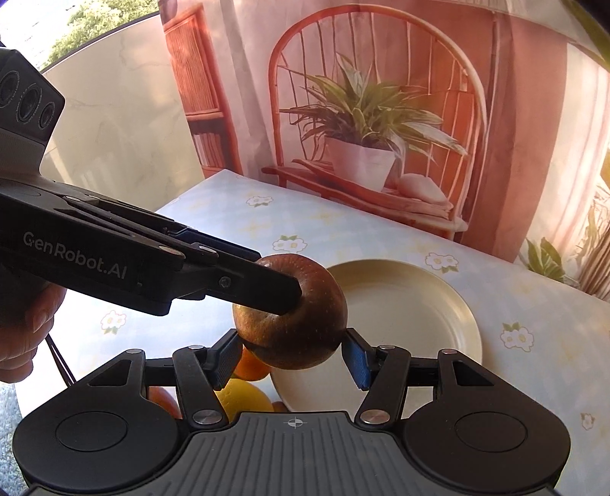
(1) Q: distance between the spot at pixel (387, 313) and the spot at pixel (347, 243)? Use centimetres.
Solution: Roughly 12.6 cm.
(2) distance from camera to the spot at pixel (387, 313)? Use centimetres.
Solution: 27.2 cm.
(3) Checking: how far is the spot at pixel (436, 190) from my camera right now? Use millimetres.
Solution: Around 418 mm.
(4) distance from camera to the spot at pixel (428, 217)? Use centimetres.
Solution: Depth: 46.0 cm.
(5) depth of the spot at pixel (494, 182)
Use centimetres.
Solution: It's roughly 34.7 cm from the lens.
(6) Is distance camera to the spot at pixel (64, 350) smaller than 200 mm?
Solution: no
